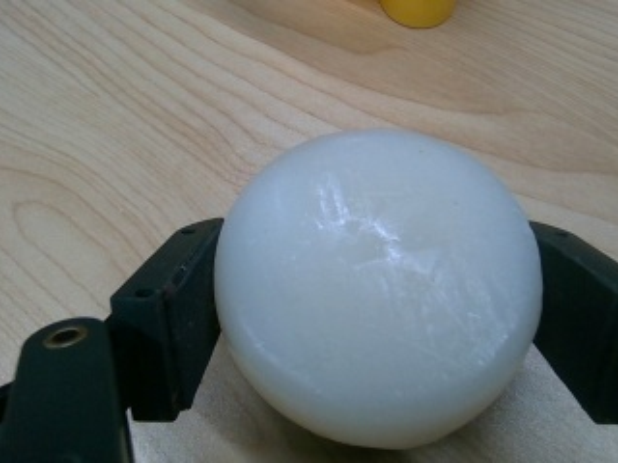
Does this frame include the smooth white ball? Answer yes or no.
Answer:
Yes.
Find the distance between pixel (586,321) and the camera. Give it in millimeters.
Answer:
71 mm.
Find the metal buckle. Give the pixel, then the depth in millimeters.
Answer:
I can't see the metal buckle here.
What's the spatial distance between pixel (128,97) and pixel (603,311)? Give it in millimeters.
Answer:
155 mm.
